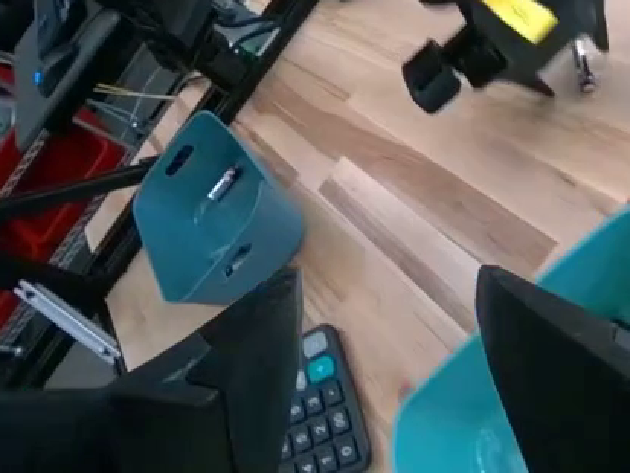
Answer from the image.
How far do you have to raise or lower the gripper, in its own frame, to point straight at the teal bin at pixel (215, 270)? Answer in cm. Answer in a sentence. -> It's 16.2 cm down in the gripper's frame.
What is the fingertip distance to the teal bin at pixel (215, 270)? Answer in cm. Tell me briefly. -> Something like 37.3 cm.
